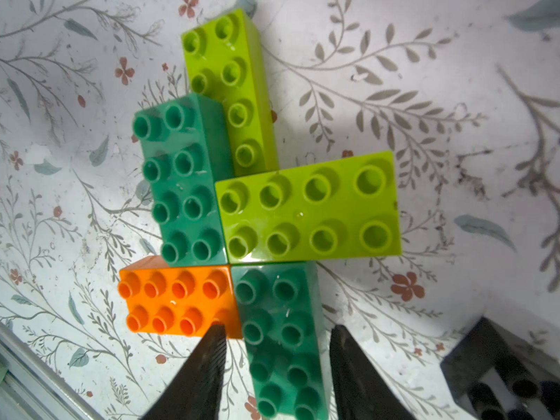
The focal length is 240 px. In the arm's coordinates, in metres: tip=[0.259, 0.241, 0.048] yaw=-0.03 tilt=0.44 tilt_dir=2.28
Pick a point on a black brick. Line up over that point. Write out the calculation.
Black brick: pixel (512, 375)
Where the gripper would land: (279, 339)
Error right in the image: about 0.085 m
Error up in the image: about -0.006 m
Image right, in the arm's axes = (cos(yaw), sin(yaw)) = (cos(-0.03), sin(-0.03)) = (1.000, -0.030)
Image up, in the arm's axes = (-sin(yaw), cos(yaw)) = (0.030, 1.000)
Move = error right * image right + error up * image up = 0.085 * (1.000, -0.030) + (-0.006) * (0.030, 1.000) = (0.085, -0.009) m
Target = tip + move = (0.259, 0.241) + (0.085, -0.009) = (0.344, 0.232) m
Length of the move = sqrt(0.085^2 + (-0.009)^2) = 0.085 m
Lined up already (within 0.02 m)? 0.085 >= 0.02, so no
